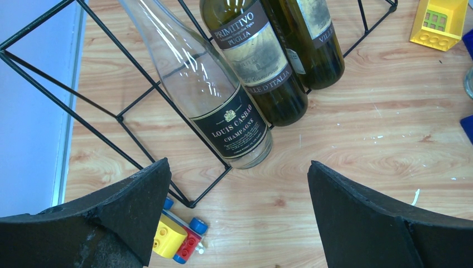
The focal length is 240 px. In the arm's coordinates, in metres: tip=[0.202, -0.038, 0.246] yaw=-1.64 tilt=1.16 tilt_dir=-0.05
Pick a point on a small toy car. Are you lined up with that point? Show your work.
Small toy car: at (179, 235)
Going straight down, the gripper lands at: (246, 188)
Gap right in the picture ~ -0.079 m
Gap up in the picture ~ -0.063 m
Picture right, in the arm's axes = (cos(yaw), sin(yaw)) = (cos(-1.64), sin(-1.64)) = (-0.069, -0.998)
Picture up, in the arm's axes = (-sin(yaw), cos(yaw)) = (0.998, -0.069)
Move = gap right * picture right + gap up * picture up = -0.079 * (-0.069, -0.998) + (-0.063) * (0.998, -0.069) = (-0.057, 0.083) m
New position = tip + move = (0.202, -0.038) + (-0.057, 0.083) = (0.145, 0.045) m
Length of the move = sqrt((-0.057)**2 + 0.083**2) = 0.101 m
Lined up (within 0.02 m)? 0.101 >= 0.02, so no
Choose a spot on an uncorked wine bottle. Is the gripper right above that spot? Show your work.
Uncorked wine bottle: at (301, 19)
Going straight down, the gripper lands at: (246, 188)
Gap right in the picture ~ 0.073 m
Gap up in the picture ~ 0.202 m
Picture right, in the arm's axes = (cos(yaw), sin(yaw)) = (cos(-1.64), sin(-1.64)) = (-0.069, -0.998)
Picture up, in the arm's axes = (-sin(yaw), cos(yaw)) = (0.998, -0.069)
Move = gap right * picture right + gap up * picture up = 0.073 * (-0.069, -0.998) + 0.202 * (0.998, -0.069) = (0.197, -0.087) m
New position = tip + move = (0.202, -0.038) + (0.197, -0.087) = (0.399, -0.125) m
Length of the move = sqrt(0.197**2 + (-0.087)**2) = 0.215 m
Lined up (within 0.02 m)? 0.215 >= 0.02, so no
